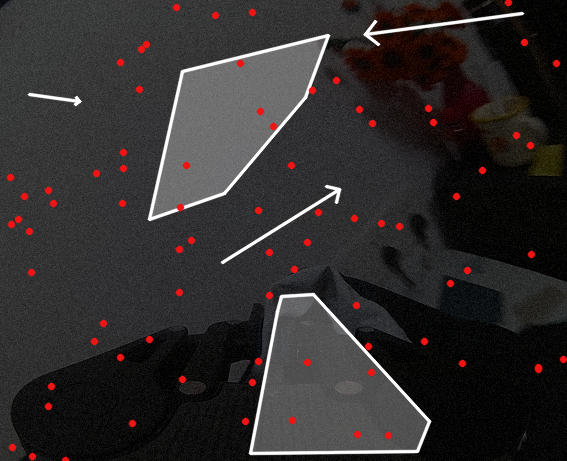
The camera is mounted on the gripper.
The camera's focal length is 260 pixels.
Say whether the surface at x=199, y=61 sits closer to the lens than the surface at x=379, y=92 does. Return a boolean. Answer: true
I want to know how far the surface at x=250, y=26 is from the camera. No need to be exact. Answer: approx. 31 cm
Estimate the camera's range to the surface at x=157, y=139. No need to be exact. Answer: approx. 32 cm
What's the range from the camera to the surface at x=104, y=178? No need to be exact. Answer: approx. 31 cm
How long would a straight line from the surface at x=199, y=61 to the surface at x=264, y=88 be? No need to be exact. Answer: approx. 11 cm
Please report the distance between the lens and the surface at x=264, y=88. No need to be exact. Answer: approx. 33 cm
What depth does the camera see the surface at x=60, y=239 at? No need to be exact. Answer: approx. 31 cm
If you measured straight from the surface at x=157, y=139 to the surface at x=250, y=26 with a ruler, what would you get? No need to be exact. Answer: approx. 23 cm
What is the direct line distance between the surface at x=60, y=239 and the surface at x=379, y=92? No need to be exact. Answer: approx. 57 cm
